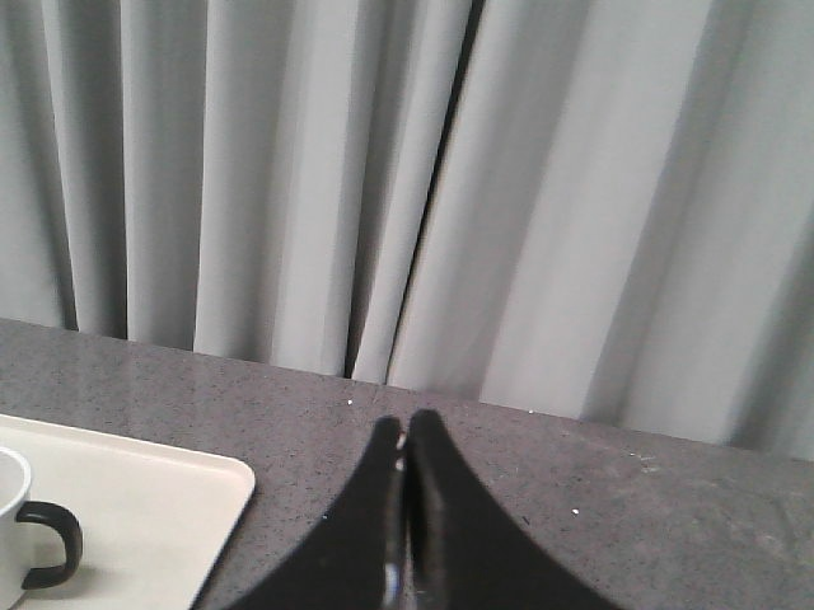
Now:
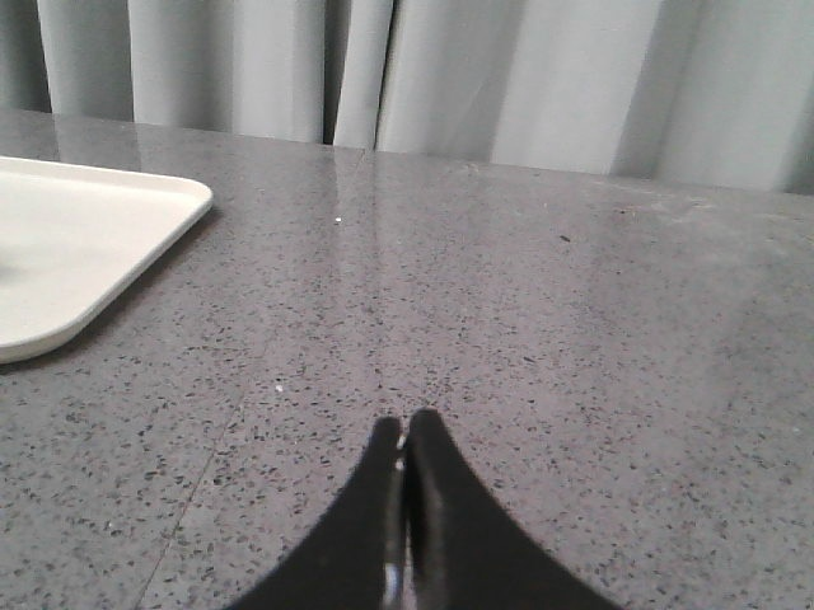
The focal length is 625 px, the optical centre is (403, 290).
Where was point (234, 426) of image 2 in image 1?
out of view
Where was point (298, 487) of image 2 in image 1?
out of view
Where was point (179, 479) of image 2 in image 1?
out of view
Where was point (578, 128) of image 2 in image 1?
[553, 379]
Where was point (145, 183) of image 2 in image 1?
[205, 459]
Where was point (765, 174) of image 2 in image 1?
[708, 428]
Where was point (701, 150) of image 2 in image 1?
[657, 400]
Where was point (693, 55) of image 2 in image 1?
[649, 329]
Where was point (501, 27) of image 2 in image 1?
[493, 297]
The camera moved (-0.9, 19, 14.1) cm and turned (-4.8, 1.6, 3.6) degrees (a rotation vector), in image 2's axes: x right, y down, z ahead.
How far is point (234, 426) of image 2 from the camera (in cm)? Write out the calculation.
Same point in image 1: out of view, so can't triangulate
Estimated depth ≈ 23.7 cm
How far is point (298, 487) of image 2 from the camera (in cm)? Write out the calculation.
Same point in image 1: out of view, so can't triangulate
Estimated depth ≈ 21.3 cm
